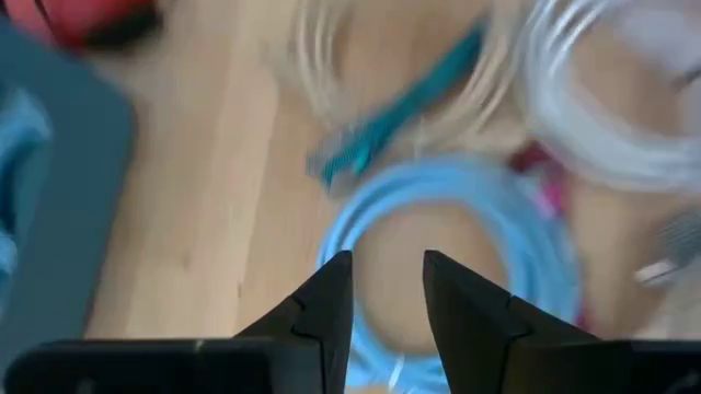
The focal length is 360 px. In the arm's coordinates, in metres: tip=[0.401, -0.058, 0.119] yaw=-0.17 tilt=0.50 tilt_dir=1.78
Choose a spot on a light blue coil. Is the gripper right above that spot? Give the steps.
Light blue coil: pixel (438, 219)
Spot straight below the gripper: (408, 251)
Gap right in the image ≈ 0.020 m
Gap up in the image ≈ 0.022 m
Image right, in the arm's axes = (cos(yaw), sin(yaw)) = (cos(-0.17), sin(-0.17)) = (0.986, -0.169)
Image up, in the arm's axes = (-sin(yaw), cos(yaw)) = (0.169, 0.986)
Move = gap right · image right + gap up · image up = 0.020 · (0.986, -0.169) + 0.022 · (0.169, 0.986) = (0.023, 0.018) m
New position = tip + move = (0.401, -0.058) + (0.023, 0.018) = (0.424, -0.040) m
Distance to move = √(0.023² + 0.018²) = 0.029 m
Lined up (within 0.02 m)? 0.029 ≥ 0.02, so no
